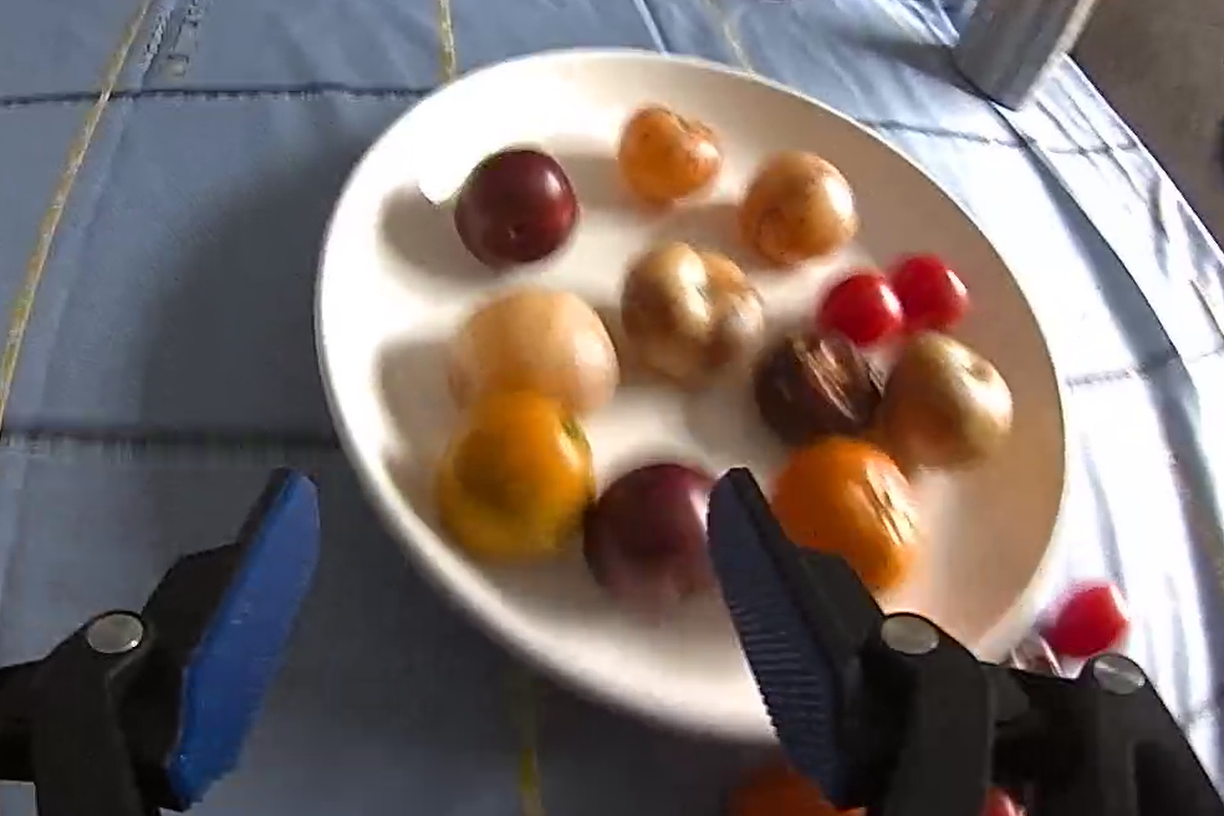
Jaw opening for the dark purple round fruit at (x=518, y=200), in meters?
0.037 m
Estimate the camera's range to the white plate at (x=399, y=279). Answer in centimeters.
23.4 cm
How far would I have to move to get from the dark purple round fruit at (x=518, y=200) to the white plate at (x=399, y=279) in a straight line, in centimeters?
4.3 cm
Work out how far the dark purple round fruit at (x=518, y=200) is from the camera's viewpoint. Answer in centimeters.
23.0 cm
